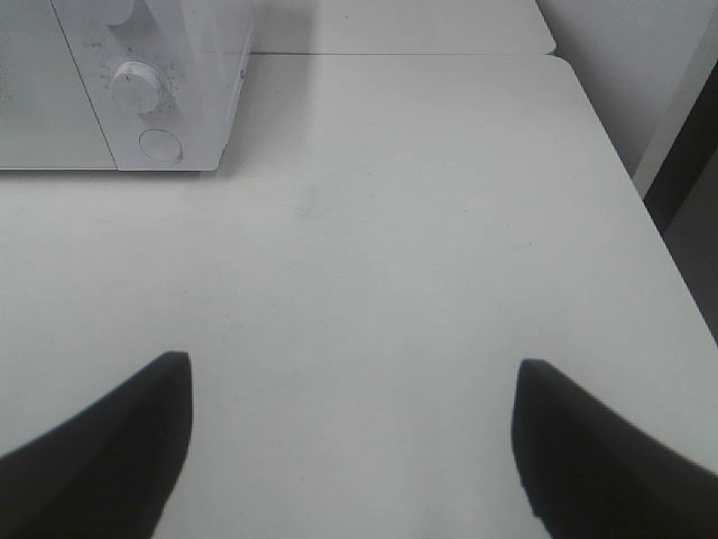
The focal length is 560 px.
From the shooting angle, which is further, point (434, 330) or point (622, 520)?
point (434, 330)

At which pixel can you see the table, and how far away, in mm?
[426,226], 496 mm

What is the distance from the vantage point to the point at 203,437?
0.368 meters

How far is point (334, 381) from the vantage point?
39.4 centimetres

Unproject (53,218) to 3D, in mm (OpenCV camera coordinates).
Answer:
(-271, -27, 502)

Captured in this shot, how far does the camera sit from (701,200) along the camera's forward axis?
1.971 ft

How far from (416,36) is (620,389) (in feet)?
1.660

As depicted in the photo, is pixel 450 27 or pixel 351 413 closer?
pixel 351 413

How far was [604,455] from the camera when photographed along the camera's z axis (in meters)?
0.087

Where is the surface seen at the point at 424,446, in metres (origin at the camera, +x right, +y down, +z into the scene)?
(0.042, 0.127, 0.362)

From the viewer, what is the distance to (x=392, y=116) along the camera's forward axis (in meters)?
0.607

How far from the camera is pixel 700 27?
53.8 centimetres

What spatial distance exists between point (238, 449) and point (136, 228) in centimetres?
22.9

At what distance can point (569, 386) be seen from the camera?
0.346ft

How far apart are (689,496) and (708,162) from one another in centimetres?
62.1

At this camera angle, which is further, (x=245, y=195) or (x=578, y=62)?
(x=578, y=62)

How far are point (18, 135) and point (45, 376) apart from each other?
224 mm

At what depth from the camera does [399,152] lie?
1.857 ft
